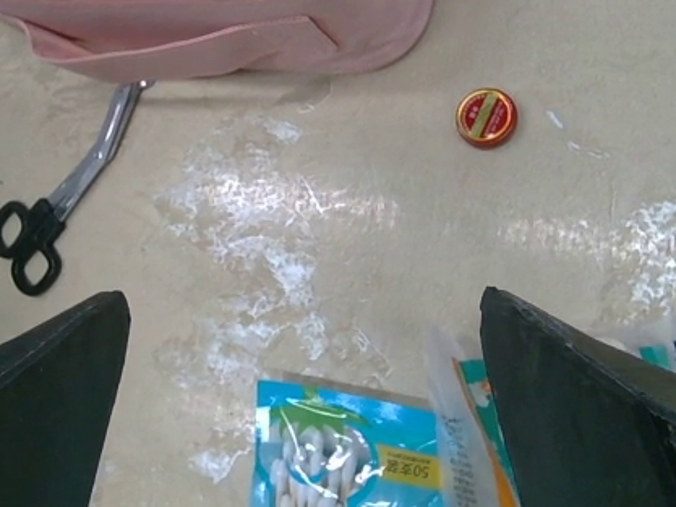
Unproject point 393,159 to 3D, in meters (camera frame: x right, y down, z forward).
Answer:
(0.025, -0.044, 0.297)

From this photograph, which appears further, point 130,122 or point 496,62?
point 130,122

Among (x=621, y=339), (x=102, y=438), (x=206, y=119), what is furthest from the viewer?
(x=206, y=119)

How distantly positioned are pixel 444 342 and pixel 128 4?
0.196 metres

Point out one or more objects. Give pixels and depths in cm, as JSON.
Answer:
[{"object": "red tin", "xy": [485, 117], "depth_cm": 27.7}, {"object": "cotton swab pack", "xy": [339, 494], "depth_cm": 27.6}]

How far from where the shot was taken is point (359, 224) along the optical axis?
0.983 feet

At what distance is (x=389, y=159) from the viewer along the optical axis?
297 mm

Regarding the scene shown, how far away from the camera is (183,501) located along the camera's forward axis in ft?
1.042

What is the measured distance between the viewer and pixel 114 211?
350mm

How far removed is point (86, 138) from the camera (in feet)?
1.188

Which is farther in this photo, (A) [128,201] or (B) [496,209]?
(A) [128,201]

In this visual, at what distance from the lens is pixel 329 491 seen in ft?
0.912

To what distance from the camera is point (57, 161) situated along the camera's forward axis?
1.206ft

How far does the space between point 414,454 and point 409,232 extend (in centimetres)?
9.5

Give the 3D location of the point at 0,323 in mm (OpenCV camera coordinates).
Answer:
(-201, 42, 371)

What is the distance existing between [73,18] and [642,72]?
0.829 feet

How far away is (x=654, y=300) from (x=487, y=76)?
11.7 cm

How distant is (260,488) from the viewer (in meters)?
0.292
